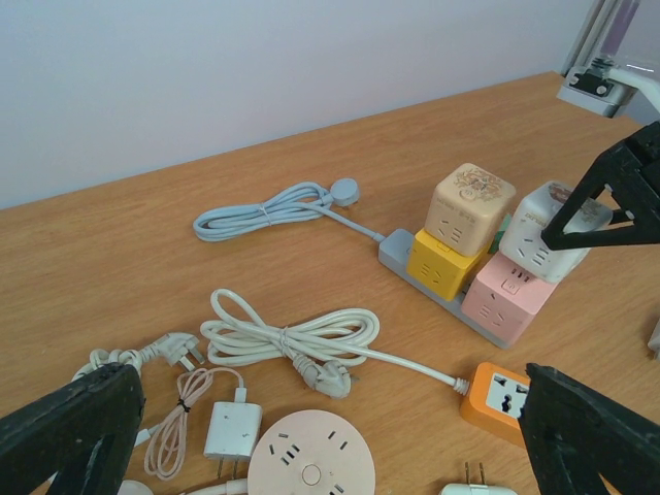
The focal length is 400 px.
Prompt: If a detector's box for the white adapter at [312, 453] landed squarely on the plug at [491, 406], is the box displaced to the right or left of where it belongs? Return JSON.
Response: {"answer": "right"}

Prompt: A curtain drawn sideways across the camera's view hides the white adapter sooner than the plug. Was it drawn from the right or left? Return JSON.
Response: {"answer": "left"}

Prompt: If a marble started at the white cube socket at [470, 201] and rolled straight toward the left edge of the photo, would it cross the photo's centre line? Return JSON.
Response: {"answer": "yes"}

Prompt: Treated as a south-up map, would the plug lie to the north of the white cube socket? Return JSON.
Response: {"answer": "yes"}

